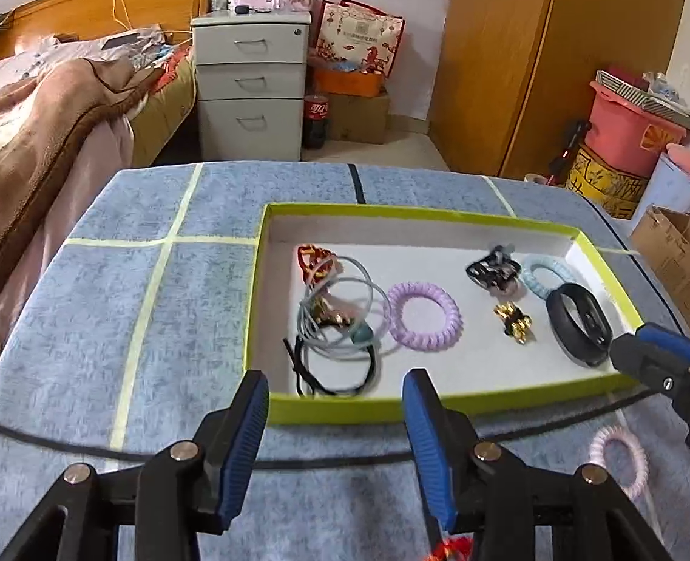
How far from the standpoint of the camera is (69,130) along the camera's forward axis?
48.4 cm

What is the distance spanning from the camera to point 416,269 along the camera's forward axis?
10.58 inches

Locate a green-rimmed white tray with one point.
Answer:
[278,411]

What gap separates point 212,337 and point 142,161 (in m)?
0.819

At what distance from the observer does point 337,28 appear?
124.7 centimetres

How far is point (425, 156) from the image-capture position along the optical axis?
1.561 meters

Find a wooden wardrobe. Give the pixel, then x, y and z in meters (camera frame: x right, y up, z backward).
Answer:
[552, 17], at (0.555, 0.693, -0.691)

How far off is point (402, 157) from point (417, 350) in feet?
4.729

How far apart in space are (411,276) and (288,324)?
0.096 metres

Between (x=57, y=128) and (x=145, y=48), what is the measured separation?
84.8cm

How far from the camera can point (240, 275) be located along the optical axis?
0.246m

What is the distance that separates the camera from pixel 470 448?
0.077 meters

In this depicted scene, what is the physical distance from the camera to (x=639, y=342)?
13.0 centimetres

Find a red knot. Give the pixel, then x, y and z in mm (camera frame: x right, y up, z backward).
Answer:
(312, 257), at (-22, 15, -251)

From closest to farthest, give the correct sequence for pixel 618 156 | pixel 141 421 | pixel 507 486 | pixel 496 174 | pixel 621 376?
pixel 507 486
pixel 141 421
pixel 621 376
pixel 618 156
pixel 496 174

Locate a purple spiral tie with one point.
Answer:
(425, 315)

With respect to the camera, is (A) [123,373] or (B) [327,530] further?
(A) [123,373]

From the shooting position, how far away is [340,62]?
1.344 m

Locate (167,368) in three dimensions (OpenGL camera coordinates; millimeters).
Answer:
(-98, -49, -188)

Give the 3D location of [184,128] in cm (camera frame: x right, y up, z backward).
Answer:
(-60.8, 58.1, -124.5)

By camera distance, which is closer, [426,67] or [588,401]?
[588,401]
